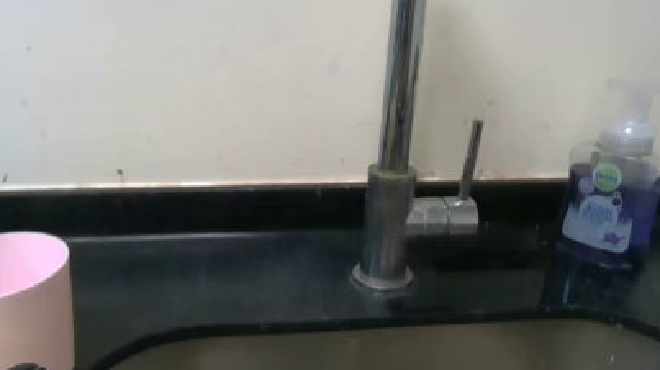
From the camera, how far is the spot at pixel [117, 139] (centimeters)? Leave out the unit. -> 46.0
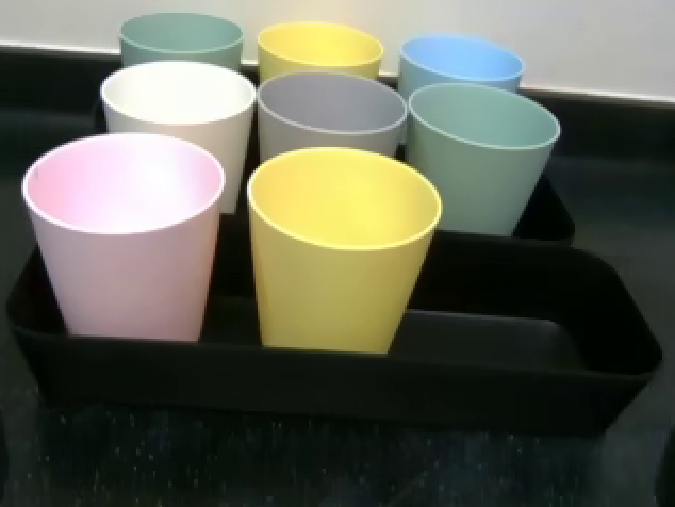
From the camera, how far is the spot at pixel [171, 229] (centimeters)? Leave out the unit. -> 24.1
